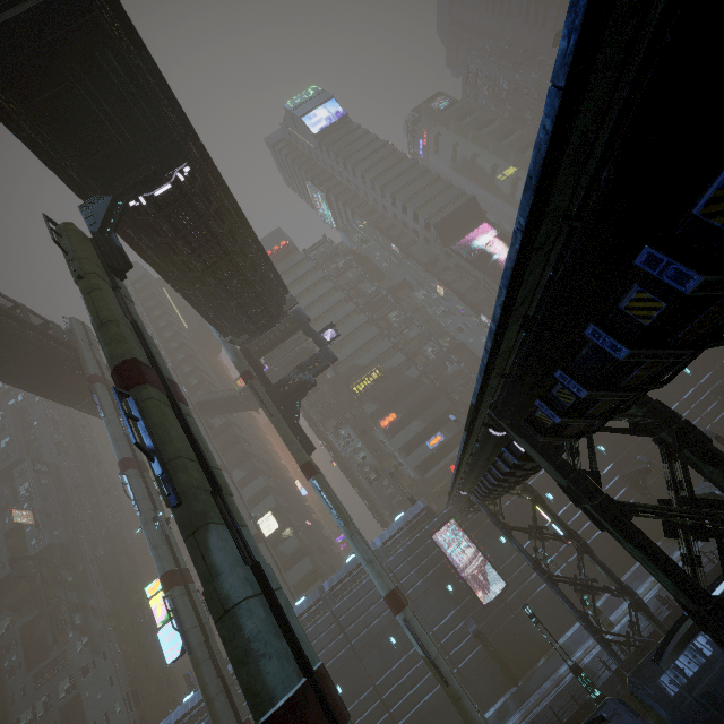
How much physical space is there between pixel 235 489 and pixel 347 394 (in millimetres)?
19931

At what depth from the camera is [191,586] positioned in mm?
23438

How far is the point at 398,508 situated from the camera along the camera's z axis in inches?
1784

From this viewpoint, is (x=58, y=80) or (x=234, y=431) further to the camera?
(x=234, y=431)

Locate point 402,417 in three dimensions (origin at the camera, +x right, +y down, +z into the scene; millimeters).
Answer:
(5280, 7362, 47594)

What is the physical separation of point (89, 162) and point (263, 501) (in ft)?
139

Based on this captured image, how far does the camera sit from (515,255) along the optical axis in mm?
3789

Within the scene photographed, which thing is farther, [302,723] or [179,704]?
[179,704]

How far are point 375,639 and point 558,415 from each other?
31.9 meters

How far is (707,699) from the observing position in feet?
31.2

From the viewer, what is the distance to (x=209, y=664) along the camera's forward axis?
20.4m

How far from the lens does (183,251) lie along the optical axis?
18.9 metres

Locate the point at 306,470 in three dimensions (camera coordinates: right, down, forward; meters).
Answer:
(-3.69, 7.12, 23.86)

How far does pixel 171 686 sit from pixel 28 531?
29569 millimetres

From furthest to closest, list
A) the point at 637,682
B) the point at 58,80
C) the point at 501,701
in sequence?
the point at 501,701
the point at 637,682
the point at 58,80

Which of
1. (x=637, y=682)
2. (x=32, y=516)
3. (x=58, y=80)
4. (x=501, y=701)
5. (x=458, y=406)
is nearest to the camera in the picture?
(x=58, y=80)

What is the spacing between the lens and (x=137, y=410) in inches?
364

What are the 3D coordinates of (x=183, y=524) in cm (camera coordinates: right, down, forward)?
(-394, 359, 800)

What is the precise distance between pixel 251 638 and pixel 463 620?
29230 mm

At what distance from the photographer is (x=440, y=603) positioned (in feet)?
98.4

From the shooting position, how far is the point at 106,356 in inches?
418

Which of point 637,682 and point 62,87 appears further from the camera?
point 637,682

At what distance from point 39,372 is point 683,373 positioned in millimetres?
59164
